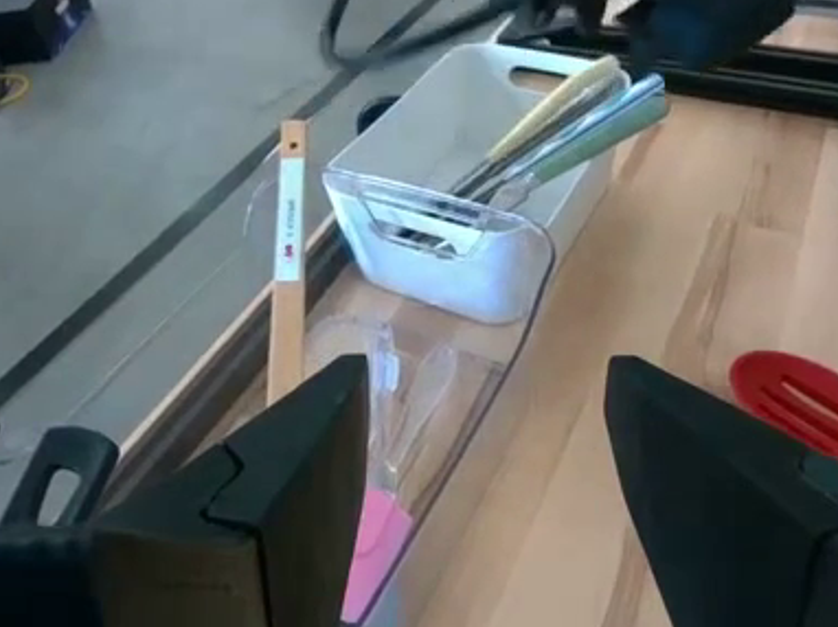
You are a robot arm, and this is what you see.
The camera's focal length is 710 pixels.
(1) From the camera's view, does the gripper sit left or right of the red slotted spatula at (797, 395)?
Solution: left
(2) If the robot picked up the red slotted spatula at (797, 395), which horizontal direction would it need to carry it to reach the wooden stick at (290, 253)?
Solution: left
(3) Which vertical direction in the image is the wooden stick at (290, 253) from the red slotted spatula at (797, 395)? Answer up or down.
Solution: up
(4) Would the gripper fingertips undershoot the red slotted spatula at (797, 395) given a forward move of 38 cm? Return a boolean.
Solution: false
